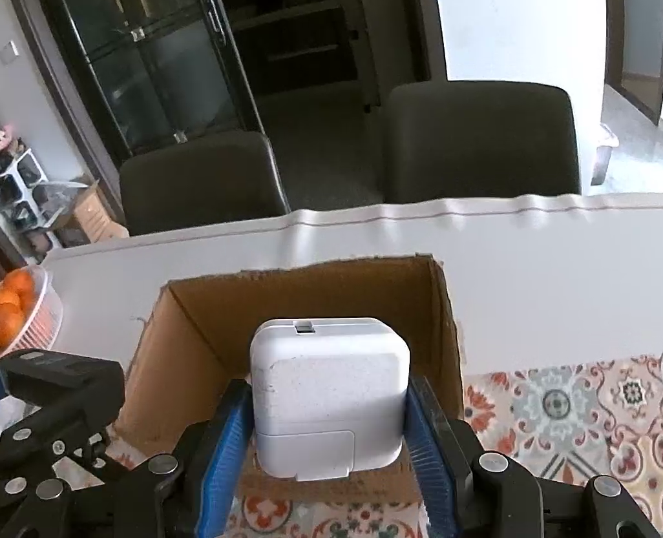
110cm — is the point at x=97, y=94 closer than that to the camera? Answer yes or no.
no
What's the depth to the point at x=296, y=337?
about 10.2cm
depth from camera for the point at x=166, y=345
about 31.7cm
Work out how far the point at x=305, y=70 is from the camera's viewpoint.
about 299.7cm
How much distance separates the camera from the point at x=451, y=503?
about 6.6cm
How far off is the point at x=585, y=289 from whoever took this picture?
about 40.8cm
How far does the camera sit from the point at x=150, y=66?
about 134.7cm
